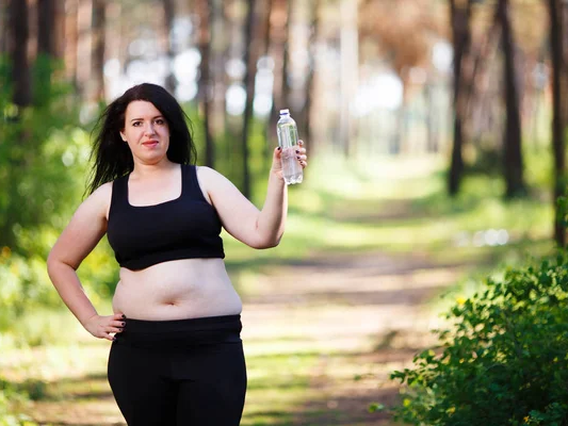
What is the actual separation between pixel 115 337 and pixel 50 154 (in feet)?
48.9

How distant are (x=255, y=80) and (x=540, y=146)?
95.1ft

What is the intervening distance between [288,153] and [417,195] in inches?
2369

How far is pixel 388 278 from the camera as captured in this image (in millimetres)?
30116

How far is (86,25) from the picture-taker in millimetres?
62251

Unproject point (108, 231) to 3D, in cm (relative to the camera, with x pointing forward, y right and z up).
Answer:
(742, -69, -7)

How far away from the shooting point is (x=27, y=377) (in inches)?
626

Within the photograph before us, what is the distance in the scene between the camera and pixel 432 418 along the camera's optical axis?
979 cm

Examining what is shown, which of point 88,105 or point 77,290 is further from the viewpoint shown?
point 88,105

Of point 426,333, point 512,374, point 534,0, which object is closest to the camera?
point 512,374

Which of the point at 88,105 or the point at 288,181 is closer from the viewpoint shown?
the point at 288,181

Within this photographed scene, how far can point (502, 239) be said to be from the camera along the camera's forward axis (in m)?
35.1

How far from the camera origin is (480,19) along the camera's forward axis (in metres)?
79.8

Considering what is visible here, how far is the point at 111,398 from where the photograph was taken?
50.9ft

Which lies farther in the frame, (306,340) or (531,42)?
(531,42)

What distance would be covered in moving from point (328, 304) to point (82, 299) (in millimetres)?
17935

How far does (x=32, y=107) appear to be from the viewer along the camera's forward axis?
2417 cm

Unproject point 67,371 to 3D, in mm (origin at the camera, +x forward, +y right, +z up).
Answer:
(17212, -1977, -1447)

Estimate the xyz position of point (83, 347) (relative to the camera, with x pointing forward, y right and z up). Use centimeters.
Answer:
(1885, -201, -135)

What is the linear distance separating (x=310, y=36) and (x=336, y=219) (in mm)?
26436

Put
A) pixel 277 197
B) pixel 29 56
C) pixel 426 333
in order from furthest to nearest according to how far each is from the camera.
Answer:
pixel 29 56
pixel 426 333
pixel 277 197

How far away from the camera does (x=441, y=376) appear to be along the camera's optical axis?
9.83m

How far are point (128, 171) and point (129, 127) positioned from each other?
555 millimetres
